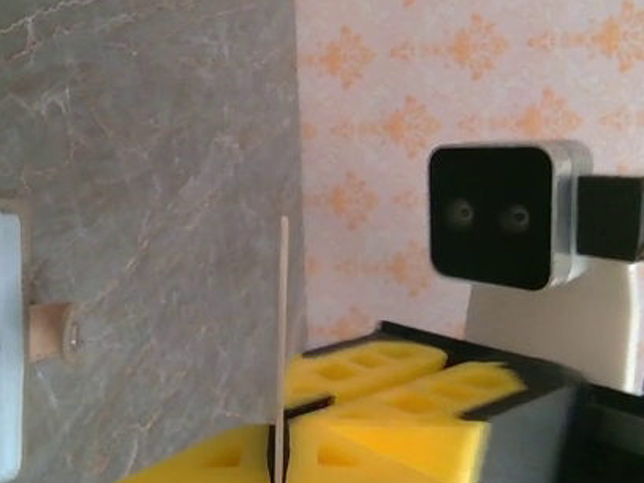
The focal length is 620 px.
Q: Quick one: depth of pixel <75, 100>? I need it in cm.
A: 25.8 centimeters
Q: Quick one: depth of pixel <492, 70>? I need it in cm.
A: 57.2 centimeters
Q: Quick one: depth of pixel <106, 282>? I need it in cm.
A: 28.5 centimeters
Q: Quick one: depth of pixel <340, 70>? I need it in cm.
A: 60.2 centimeters
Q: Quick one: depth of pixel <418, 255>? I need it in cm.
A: 61.4 centimeters
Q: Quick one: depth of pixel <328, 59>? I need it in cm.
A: 60.3 centimeters
